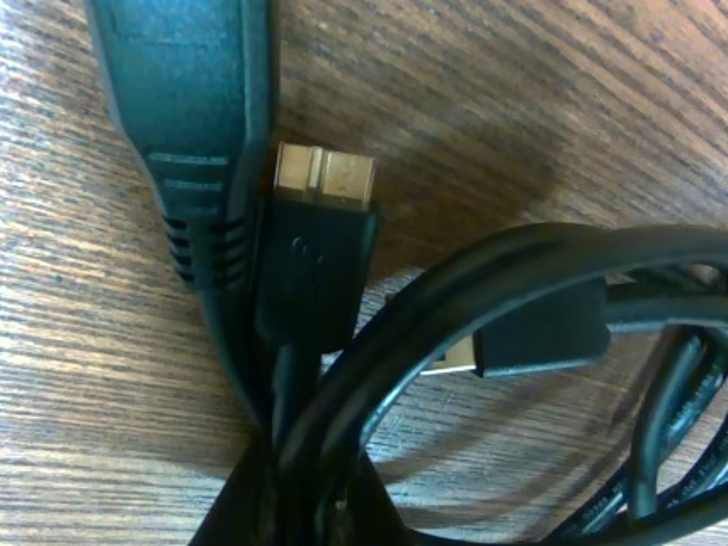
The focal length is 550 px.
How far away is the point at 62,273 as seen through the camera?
67 mm

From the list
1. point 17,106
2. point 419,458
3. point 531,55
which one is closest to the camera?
point 17,106

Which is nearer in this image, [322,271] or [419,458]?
[322,271]

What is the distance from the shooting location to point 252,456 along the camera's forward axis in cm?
8.3

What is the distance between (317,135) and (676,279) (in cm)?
5.9

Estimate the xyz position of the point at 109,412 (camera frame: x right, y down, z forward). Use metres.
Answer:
(-0.038, 0.021, 0.079)

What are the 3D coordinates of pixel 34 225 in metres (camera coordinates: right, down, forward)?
(-0.040, -0.006, 0.063)

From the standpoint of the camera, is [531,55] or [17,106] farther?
[531,55]

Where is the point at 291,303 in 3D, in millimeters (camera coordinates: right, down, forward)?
(-10, 4, 72)

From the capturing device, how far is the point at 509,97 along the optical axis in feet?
0.268

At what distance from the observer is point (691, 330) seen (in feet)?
0.392

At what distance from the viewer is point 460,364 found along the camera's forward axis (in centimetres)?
8.1

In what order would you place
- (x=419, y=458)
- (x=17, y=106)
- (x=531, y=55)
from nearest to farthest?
(x=17, y=106), (x=531, y=55), (x=419, y=458)

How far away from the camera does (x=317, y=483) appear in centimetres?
7.6

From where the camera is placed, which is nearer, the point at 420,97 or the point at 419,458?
the point at 420,97

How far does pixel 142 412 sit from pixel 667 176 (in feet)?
0.319

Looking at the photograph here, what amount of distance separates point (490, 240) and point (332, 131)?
26mm

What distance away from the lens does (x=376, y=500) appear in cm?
7.2

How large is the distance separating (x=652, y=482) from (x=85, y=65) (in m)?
0.142

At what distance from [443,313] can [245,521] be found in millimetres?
35

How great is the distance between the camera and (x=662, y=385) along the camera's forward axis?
0.126 m

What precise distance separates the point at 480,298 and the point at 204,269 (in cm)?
3.4

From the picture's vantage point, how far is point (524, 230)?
3.12 inches
